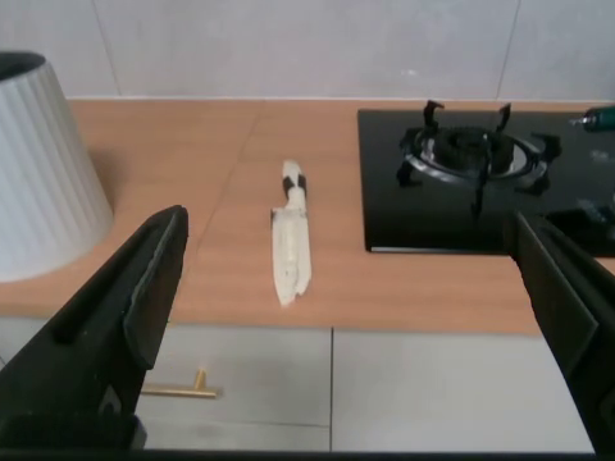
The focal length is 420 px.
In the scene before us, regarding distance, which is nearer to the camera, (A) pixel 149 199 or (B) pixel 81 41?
(A) pixel 149 199

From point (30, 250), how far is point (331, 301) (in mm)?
317

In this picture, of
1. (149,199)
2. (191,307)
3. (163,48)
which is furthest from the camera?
(163,48)

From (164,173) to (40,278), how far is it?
22.7 centimetres

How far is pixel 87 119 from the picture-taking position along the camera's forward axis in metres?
0.79

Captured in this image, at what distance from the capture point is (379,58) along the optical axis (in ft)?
2.77

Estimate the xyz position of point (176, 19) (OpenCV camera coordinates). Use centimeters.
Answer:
(-25.6, -41.2, 82.2)

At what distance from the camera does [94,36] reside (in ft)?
2.80

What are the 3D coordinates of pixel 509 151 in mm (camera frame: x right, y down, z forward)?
(298, -116, 613)

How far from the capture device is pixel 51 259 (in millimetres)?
457

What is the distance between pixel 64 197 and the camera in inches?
17.33

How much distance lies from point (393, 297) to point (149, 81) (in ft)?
2.46

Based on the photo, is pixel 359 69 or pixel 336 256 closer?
pixel 336 256

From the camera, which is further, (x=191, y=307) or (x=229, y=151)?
(x=229, y=151)

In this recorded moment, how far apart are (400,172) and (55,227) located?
432 millimetres

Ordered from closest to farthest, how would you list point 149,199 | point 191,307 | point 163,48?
point 191,307 < point 149,199 < point 163,48

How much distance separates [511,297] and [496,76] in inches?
23.94

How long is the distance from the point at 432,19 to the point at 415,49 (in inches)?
2.35

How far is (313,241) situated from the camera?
0.49 m

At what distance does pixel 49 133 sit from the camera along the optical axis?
1.341 feet

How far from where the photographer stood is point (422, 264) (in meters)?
0.46

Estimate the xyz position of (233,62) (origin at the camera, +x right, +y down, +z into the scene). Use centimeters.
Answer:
(-15.2, -34.7, 86.7)

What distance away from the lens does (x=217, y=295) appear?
432 millimetres
